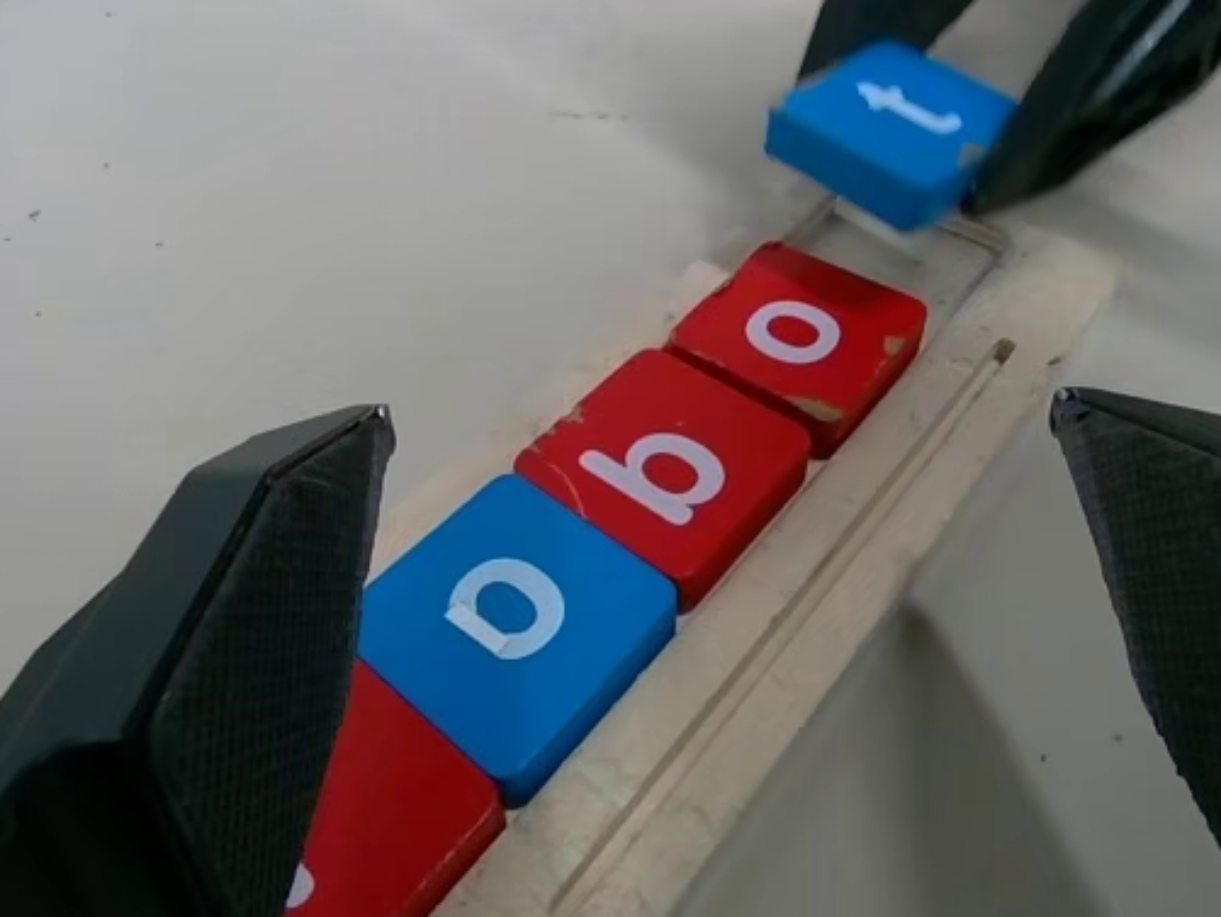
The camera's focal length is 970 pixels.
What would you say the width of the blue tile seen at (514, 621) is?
Looks like 0.030 meters.
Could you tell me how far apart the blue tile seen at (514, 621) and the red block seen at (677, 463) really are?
About 0.031 meters, straight-line.
